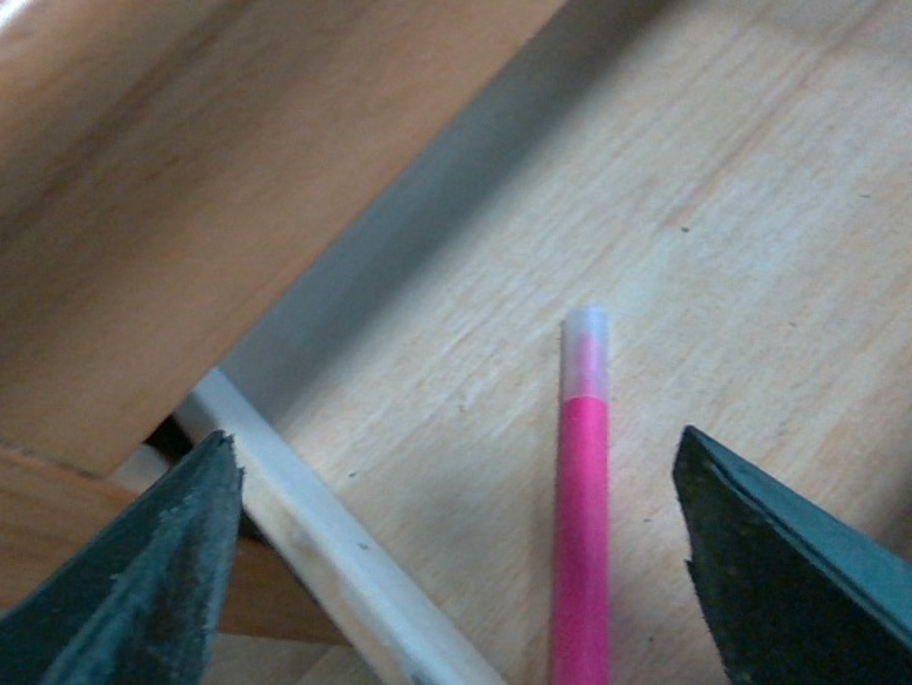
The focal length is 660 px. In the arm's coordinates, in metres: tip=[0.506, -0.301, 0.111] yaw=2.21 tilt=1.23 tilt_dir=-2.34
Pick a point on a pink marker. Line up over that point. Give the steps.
Pink marker: at (581, 558)
Spot straight below the gripper: (581, 638)
Offset right in the image ≈ 0.004 m
Offset up in the image ≈ 0.023 m
Image right, in the arm's axes = (cos(yaw), sin(yaw)) = (cos(2.21), sin(2.21)) = (-0.597, 0.803)
Image up, in the arm's axes = (-sin(yaw), cos(yaw)) = (-0.803, -0.597)
Move = offset right × image right + offset up × image up = 0.004 × (-0.597, 0.803) + 0.023 × (-0.803, -0.597) = (-0.021, -0.011) m
New position = tip + move = (0.506, -0.301) + (-0.021, -0.011) = (0.485, -0.312) m
Distance to move = √((-0.021)² + (-0.011)²) = 0.024 m
Lined up to begin with (within 0.02 m)? 0.024 ≥ 0.02, so no
